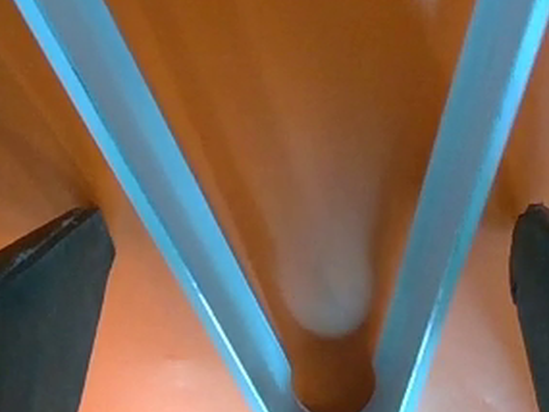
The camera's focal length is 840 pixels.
Query: Estimate the real-world distance between the spot at pixel (289,70) and the spot at pixel (284,120). (in cm) Roughly is fine. Answer in a sentence.
Result: The distance is about 1 centimeter.
Query: what depth is the spot at pixel (289,70) at
(in cm) Roughly is fine. Tell me briefly.
Result: Depth: 13 centimeters.
Query: For this image, determine the depth of the spot at pixel (272,237). (in cm) Roughly is fine. Answer in a sentence.
Result: That's 15 centimeters.
Query: Give me the depth of the spot at pixel (261,341). (in cm) Roughly is fine. Tell me briefly.
Result: 16 centimeters.
Query: How much distance separates the camera from the spot at pixel (81,183)? (in cm) Roughly is fine. Tell me briefly.
Result: Roughly 15 centimeters from the viewpoint.
